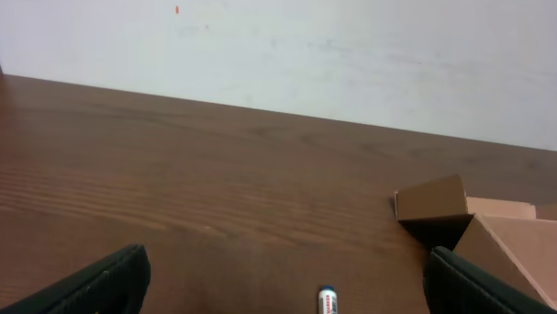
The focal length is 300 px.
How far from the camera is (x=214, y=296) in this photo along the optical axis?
0.261 meters

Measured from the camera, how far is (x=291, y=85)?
59.5 cm

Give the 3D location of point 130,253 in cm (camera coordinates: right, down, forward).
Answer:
(-4.2, 2.8, 8.6)

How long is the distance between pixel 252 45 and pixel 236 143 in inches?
7.91

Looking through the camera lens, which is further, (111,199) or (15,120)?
(15,120)

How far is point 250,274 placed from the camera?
28.4 centimetres

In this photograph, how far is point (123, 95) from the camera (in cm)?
60.5

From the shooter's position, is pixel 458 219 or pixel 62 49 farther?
pixel 62 49

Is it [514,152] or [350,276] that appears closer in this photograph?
[350,276]

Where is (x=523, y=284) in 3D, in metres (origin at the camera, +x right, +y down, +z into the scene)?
(0.155, 0.080, 0.183)

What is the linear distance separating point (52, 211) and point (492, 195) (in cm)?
59.1

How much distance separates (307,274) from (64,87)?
0.606 m

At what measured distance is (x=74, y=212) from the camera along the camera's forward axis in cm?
32.5

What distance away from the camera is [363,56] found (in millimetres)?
558

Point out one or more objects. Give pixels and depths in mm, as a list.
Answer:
- pale wall (310,46): 555 mm

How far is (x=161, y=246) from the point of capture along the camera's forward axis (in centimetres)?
30.0

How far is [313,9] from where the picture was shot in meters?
0.523

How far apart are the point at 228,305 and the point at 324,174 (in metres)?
0.244
